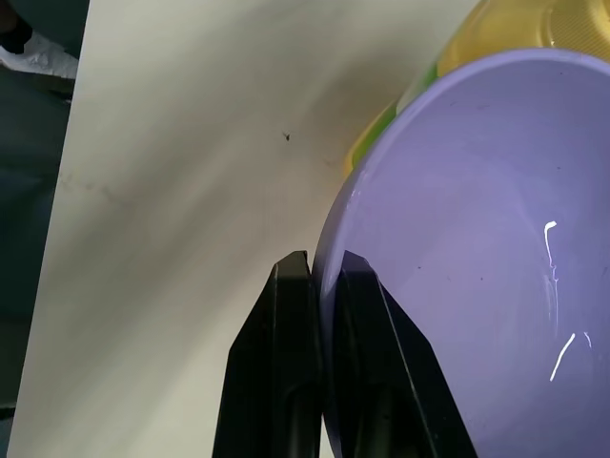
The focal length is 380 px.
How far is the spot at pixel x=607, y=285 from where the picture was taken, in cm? About 14.1 centimetres.
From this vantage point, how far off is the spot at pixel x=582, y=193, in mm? Around 134 millimetres.
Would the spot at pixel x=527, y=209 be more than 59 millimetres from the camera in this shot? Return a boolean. True
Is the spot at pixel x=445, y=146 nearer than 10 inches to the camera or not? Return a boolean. True
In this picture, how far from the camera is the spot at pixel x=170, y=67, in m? About 0.240 metres.
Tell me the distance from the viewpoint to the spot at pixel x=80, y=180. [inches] 8.6 inches or so.
